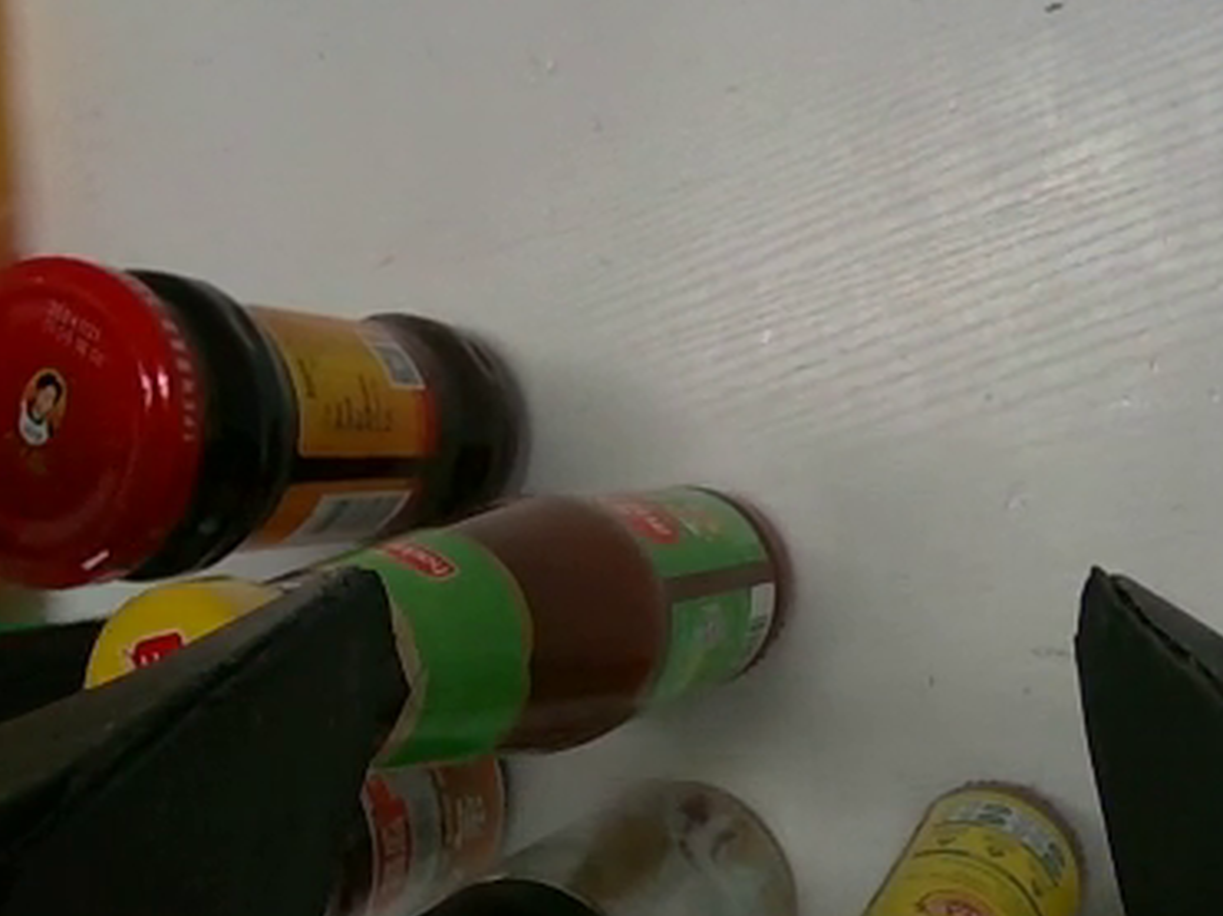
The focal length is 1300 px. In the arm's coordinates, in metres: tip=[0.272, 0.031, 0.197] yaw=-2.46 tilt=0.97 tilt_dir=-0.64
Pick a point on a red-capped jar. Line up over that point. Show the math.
Red-capped jar: pixel (130, 423)
Spot straight below the gripper: (1008, 550)
Gap right in the image ≈ -0.144 m
Gap up in the image ≈ 0.026 m
Image right, in the arm's axes = (cos(yaw), sin(yaw)) = (cos(-2.46), sin(-2.46)) = (-0.777, -0.630)
Image up, in the arm's axes = (-sin(yaw), cos(yaw)) = (0.630, -0.777)
Move = gap right * image right + gap up * image up = -0.144 * (-0.777, -0.630) + 0.026 * (0.630, -0.777) = (0.128, 0.071) m
Goal = tip + move = (0.272, 0.031) + (0.128, 0.071) = (0.400, 0.102) m
Distance to move = sqrt(0.128^2 + 0.071^2) = 0.146 m
Lined up to begin with (within 0.02 m)? 0.146 >= 0.02, so no
